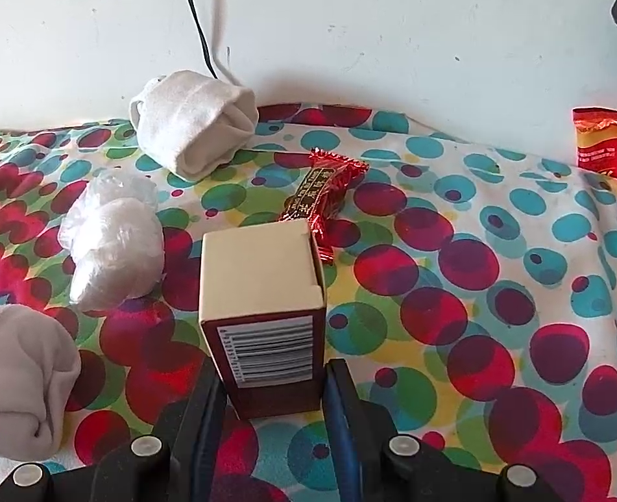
Which is closer to the camera if you compare the red candy wrapper near (322, 194) and the surface at (32, 315)?
[A] the red candy wrapper near (322, 194)
[B] the surface at (32, 315)
B
Which one's further back, the surface at (270, 86) or the surface at (187, 297)?
[A] the surface at (270, 86)
[B] the surface at (187, 297)
A
Does the surface at (536, 346) or the surface at (187, 99) sit farther from the camera?
[A] the surface at (187, 99)
[B] the surface at (536, 346)
A
I want to know how far the surface at (207, 22) is from the camera.
[A] 14cm
[B] 57cm
[C] 22cm
[D] 36cm
C
Work out how far the surface at (270, 86) is from the red candy wrapper near (322, 194).
[A] 12cm
[B] 8cm
A
Estimate the distance from the camera to the surface at (237, 46).
[A] 24cm
[B] 69cm
[C] 40cm
[D] 14cm
A
What's the length of the vector from the surface at (32, 315) to the surface at (207, 22)?
[A] 13cm
[B] 21cm
B
Not the pixel distance, the real one: how far is the surface at (187, 99) from the surface at (187, 297)?
[A] 6cm
[B] 11cm
B
